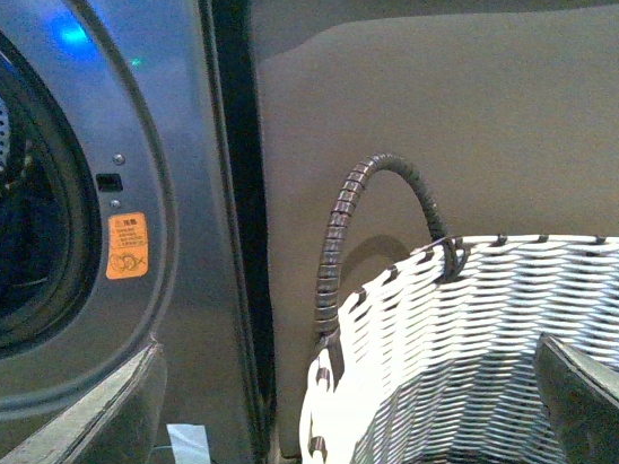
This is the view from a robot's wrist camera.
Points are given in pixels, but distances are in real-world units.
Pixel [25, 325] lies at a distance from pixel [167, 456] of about 20 cm.
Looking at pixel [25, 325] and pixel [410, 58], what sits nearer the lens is pixel [410, 58].
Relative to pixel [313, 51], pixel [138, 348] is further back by 9 cm.
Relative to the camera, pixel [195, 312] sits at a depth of 39 cm.
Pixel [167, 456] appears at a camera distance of 48 cm.
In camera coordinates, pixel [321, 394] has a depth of 21 cm.
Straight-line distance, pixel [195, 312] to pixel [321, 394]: 21 cm.
